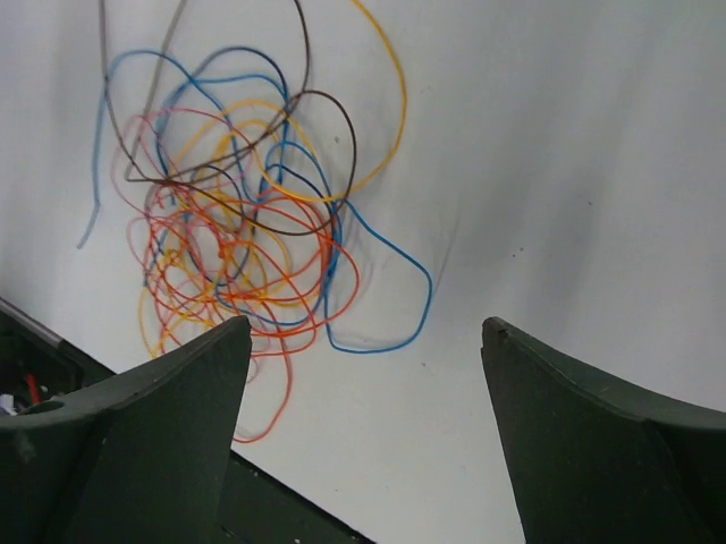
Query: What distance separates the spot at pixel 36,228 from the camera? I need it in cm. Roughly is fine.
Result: approx. 42 cm
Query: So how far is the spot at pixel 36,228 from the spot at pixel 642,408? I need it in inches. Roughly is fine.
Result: approx. 20 in
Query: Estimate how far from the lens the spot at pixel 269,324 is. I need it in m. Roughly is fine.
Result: approx. 0.31 m
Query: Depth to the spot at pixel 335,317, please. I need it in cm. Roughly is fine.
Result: approx. 28 cm
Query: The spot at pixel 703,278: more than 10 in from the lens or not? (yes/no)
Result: no
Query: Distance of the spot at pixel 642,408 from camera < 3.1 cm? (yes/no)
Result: no
